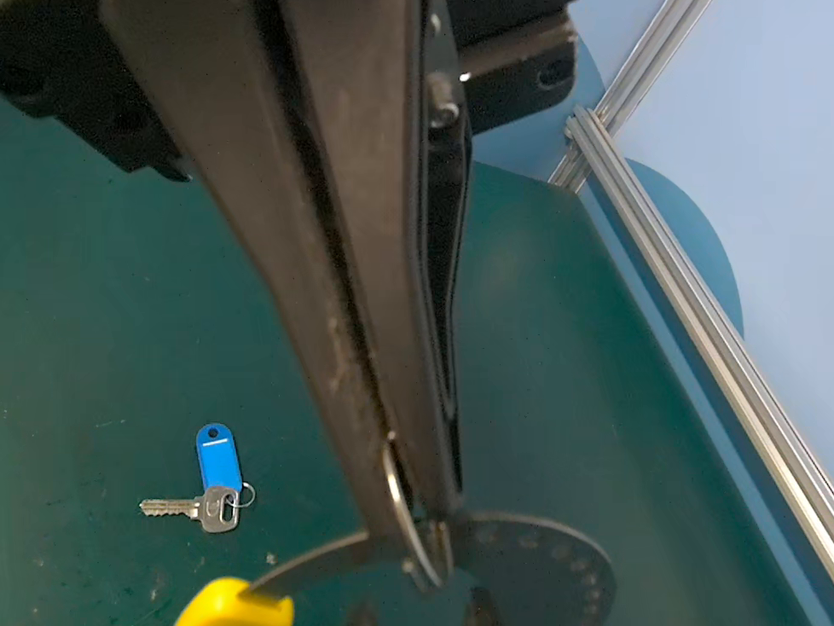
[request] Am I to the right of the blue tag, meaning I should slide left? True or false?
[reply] true
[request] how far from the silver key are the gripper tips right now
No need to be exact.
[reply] 274 mm
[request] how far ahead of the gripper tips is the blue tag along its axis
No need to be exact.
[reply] 218 mm
